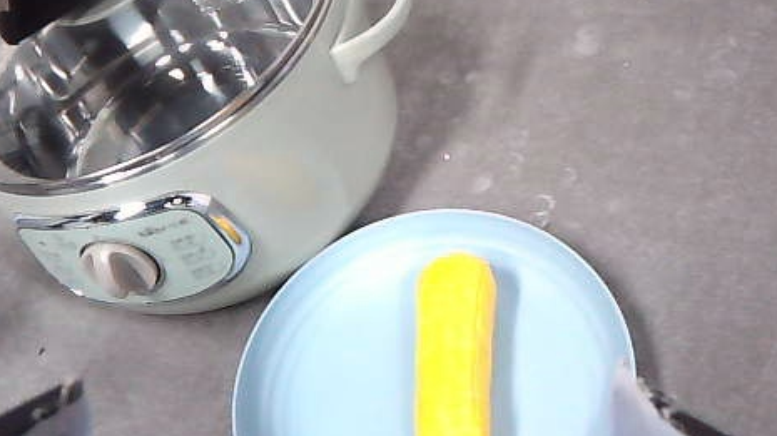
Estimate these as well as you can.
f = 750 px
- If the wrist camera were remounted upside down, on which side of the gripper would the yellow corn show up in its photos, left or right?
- Left
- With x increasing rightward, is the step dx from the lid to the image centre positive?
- Yes
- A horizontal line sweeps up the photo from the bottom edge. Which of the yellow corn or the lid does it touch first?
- The yellow corn
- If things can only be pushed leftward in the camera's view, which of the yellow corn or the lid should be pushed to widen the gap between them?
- The lid
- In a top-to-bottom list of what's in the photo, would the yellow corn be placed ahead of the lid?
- No
